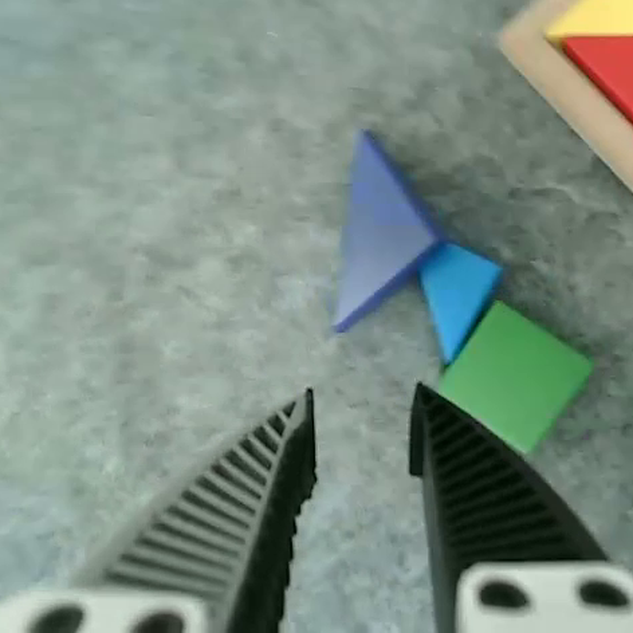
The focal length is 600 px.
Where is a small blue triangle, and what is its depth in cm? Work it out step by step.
Position in the image: (457, 291)
Edges: (419, 280), (478, 319)
Size in the image = √((478 - 419)² + (319 - 280)²) = 71 px
True size ≈ 2.3 cm
Distance from the camera = focal length · true size / size in the image = 600 · 2.3 / 71 = 19.4 cm
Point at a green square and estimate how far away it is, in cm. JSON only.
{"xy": [515, 376], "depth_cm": 18.7}
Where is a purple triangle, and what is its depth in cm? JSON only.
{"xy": [381, 236], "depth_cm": 19.6}
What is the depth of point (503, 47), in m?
0.201
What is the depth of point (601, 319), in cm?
19.2
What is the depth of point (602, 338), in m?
0.191
